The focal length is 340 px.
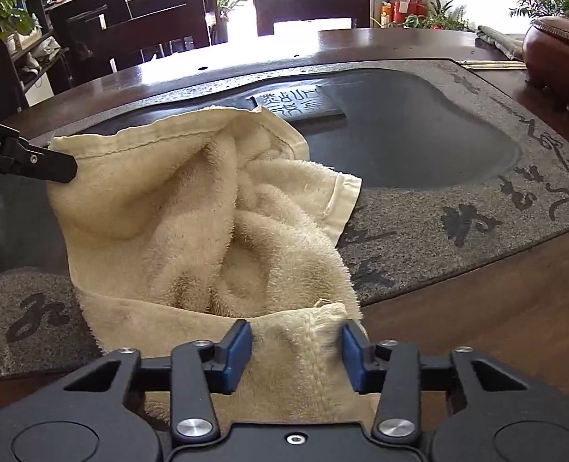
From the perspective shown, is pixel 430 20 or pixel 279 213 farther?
pixel 430 20

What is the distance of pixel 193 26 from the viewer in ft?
3.041

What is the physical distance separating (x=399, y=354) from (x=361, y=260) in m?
0.133

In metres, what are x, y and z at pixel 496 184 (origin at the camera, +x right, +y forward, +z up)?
(0.188, 0.264, 0.043)

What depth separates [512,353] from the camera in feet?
0.523

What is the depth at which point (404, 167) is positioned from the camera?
286 millimetres

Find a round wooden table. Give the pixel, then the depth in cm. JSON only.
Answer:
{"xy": [527, 305], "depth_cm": 18.0}

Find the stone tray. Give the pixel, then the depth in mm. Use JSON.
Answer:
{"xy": [435, 148], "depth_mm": 306}

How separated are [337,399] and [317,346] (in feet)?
0.075

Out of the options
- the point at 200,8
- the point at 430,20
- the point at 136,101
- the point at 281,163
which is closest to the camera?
the point at 281,163

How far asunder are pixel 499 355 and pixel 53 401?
20.6 cm

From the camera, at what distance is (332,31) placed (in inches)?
24.53

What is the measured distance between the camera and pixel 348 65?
471mm

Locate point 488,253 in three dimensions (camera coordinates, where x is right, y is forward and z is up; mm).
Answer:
(142, 211, -15)

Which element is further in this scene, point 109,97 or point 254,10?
point 254,10

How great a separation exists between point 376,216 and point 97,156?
7.74 inches

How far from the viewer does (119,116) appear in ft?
1.367

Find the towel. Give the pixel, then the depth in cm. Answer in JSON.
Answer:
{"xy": [204, 222], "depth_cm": 20.4}

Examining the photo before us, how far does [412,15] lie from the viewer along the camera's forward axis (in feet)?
8.634

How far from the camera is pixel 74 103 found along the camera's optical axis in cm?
48.8
